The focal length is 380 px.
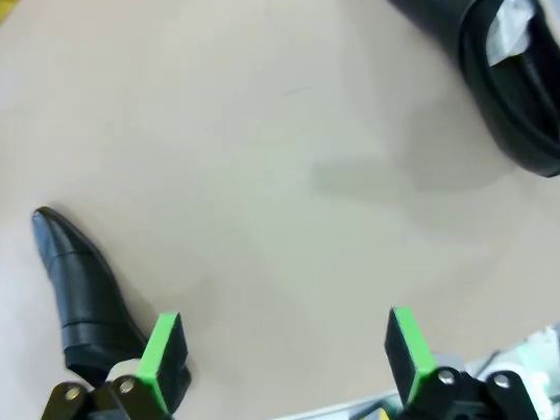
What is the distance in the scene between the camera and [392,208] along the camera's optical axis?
30.5 centimetres

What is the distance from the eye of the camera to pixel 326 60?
11.30 inches

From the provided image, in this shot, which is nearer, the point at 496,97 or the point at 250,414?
the point at 496,97

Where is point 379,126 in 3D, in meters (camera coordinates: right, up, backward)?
(0.079, 0.067, -0.291)

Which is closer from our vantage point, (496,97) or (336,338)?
(496,97)

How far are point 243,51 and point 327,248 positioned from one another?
18.5 cm

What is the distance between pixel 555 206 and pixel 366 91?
0.20m

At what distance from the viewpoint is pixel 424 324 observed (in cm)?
32.5

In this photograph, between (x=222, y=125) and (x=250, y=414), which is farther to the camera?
(x=250, y=414)

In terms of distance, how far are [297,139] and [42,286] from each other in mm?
392

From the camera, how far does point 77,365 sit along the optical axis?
12.56 inches

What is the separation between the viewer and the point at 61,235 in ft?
1.18

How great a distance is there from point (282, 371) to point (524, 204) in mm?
287

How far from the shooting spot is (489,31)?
0.19 m

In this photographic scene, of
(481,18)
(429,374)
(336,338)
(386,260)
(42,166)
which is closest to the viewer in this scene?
(429,374)

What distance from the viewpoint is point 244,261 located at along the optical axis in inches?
13.76

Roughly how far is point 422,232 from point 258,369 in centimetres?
22.2

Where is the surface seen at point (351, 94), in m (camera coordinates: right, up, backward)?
(0.057, 0.092, -0.289)

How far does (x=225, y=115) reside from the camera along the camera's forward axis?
31.8 centimetres

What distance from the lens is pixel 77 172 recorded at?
37.1 centimetres

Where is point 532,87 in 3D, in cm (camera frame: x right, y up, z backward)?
(17.7, 8.6, -21.4)

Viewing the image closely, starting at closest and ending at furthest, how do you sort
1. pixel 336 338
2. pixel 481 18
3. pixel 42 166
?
pixel 481 18
pixel 336 338
pixel 42 166

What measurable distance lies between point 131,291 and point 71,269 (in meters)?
0.07
